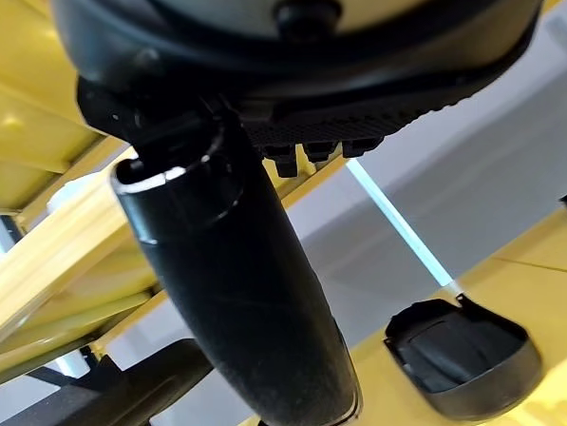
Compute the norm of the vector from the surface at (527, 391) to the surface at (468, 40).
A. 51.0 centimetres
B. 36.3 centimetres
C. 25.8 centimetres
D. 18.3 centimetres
B
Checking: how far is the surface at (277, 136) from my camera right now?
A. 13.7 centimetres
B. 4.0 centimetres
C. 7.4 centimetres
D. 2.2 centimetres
C
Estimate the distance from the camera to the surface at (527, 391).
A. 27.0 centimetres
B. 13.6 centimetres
A
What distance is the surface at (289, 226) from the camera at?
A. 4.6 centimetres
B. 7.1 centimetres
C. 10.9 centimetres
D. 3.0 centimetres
B
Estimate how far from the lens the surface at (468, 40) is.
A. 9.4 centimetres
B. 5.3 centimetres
B
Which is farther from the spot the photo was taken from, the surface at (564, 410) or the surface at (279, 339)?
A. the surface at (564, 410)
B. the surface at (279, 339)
A
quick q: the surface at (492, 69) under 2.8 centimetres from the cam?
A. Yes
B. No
B
